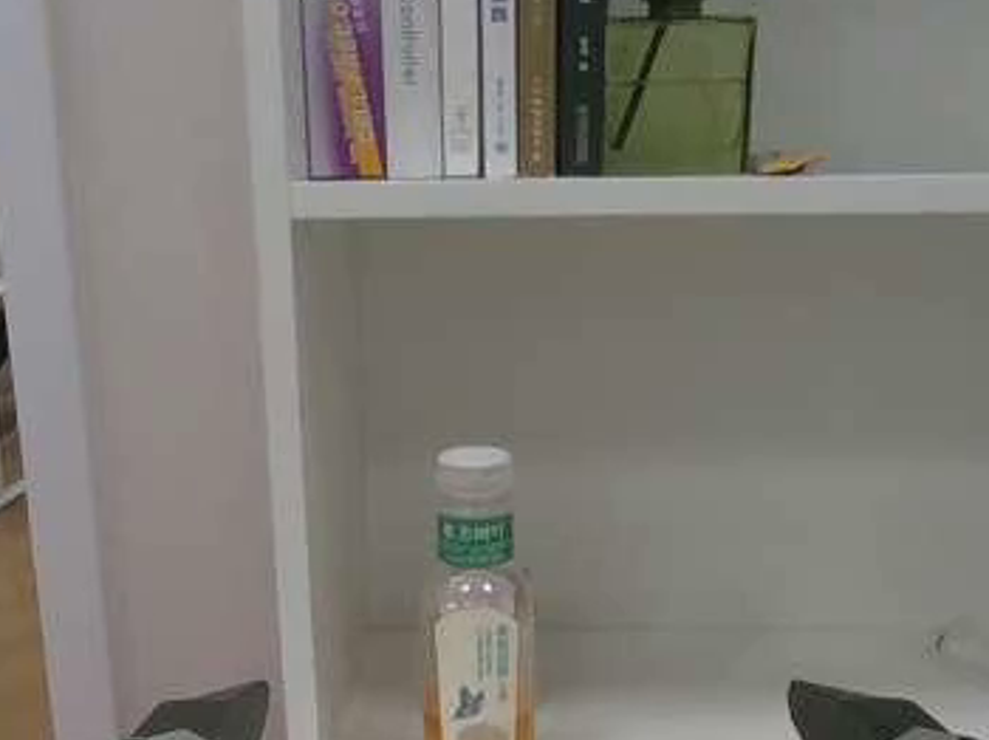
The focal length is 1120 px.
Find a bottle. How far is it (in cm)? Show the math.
Position in the image: (478, 594)
Opposite edges: (425, 622), (532, 622)
Apparent span = 532 − 425 = 107 px
Real span ≈ 5.7 cm
Depth = focal length × real span ÷ apparent span = 1120 × 5.7 ÷ 107 = 59.7 cm
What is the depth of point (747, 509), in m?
0.841
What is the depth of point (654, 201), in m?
0.552
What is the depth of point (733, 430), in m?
0.826
